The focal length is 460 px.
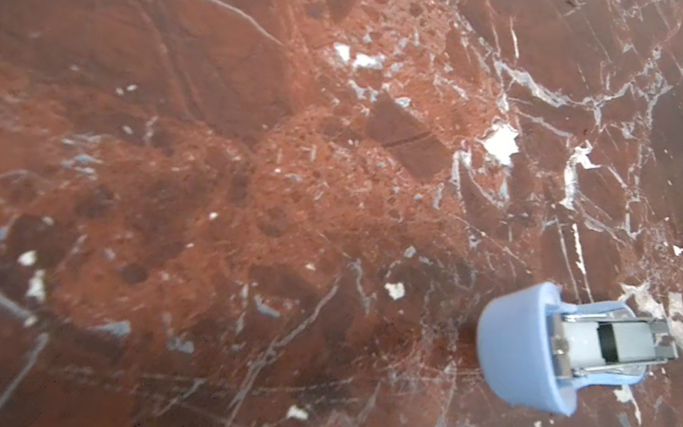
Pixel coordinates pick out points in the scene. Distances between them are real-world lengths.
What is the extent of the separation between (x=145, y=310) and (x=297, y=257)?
38 mm

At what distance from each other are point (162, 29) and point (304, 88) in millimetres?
40

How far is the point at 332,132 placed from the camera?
0.454 ft

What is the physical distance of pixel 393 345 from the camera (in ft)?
0.418

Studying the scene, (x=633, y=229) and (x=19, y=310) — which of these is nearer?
(x=19, y=310)

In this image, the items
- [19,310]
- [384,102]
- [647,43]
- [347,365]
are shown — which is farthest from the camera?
[647,43]

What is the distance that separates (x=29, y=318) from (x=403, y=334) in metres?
0.088

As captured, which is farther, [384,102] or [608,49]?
[608,49]

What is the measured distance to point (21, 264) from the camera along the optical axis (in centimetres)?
9.3

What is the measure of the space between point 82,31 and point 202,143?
3.6 cm

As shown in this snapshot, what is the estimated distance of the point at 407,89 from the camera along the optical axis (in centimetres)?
15.8

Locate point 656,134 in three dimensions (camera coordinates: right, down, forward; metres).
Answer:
(0.172, -0.040, 0.241)

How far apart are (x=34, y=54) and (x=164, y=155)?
3.3 cm

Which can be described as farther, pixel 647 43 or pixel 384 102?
pixel 647 43

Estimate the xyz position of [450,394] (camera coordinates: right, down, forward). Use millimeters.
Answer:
(32, 49, 132)

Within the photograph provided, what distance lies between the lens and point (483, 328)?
0.109 metres

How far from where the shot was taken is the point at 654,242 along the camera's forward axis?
209mm

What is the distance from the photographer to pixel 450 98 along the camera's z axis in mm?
168

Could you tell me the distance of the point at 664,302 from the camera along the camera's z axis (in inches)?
7.83

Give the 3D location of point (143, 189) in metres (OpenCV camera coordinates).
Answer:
(-0.045, -0.005, 0.108)

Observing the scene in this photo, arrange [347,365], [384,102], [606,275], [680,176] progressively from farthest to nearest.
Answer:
[680,176], [606,275], [384,102], [347,365]

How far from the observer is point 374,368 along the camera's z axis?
123 mm
